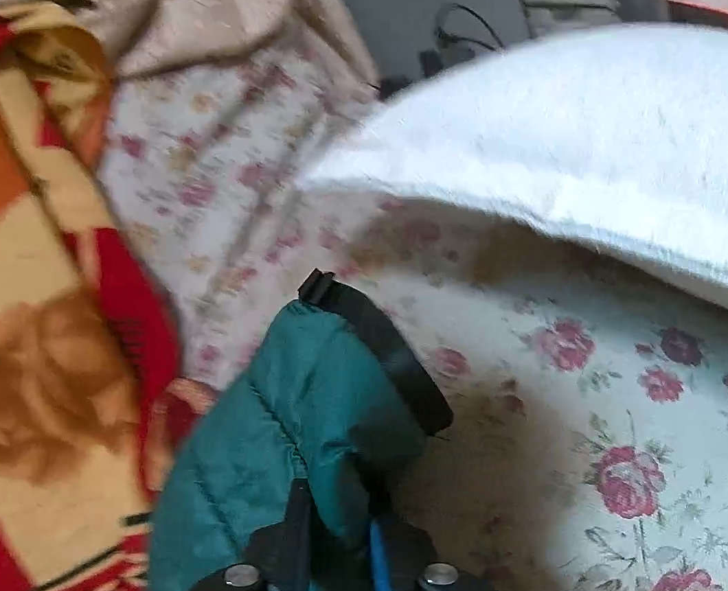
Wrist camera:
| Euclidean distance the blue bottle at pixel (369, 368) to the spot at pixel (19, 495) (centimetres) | no blue bottle visible |
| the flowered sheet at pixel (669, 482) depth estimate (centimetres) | 10.9 |
